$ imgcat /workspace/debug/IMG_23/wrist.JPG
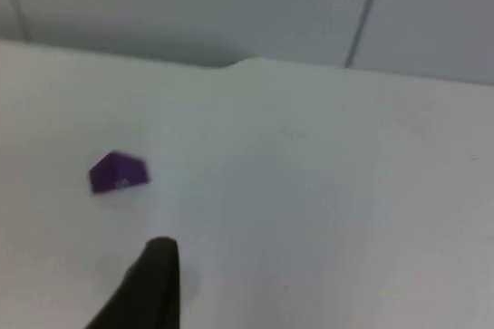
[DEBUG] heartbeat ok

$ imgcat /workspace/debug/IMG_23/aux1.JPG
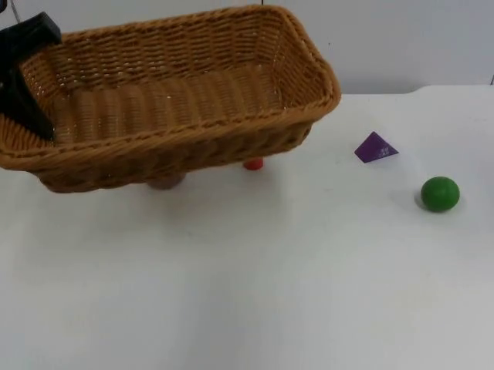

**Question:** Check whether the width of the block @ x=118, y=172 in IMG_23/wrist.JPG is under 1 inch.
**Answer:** No.

